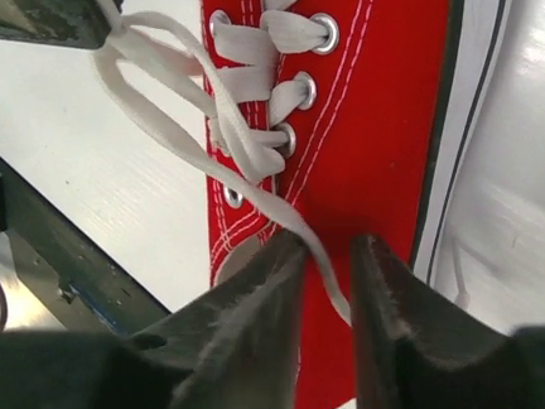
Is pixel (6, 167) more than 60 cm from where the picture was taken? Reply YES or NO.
NO

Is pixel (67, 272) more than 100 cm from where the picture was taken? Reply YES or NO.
NO

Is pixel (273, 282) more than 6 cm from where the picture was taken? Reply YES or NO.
YES

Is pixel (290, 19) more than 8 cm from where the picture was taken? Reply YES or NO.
YES

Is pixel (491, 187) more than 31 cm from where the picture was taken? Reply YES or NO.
NO

